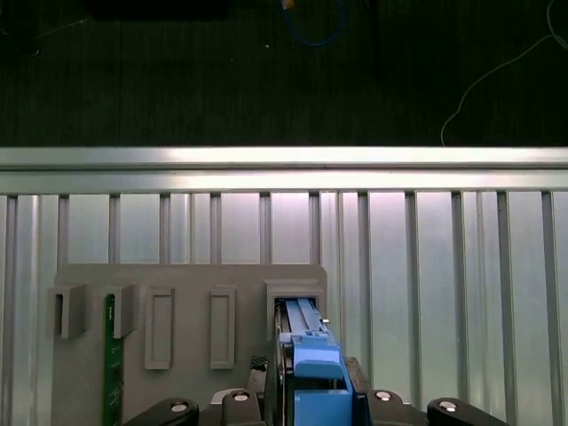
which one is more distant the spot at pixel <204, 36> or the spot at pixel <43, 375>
spot at pixel <204, 36>
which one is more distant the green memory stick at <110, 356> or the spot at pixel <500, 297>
spot at pixel <500, 297>
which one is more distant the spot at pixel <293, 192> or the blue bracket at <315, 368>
spot at pixel <293, 192>
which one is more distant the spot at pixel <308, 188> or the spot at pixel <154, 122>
spot at pixel <154, 122>
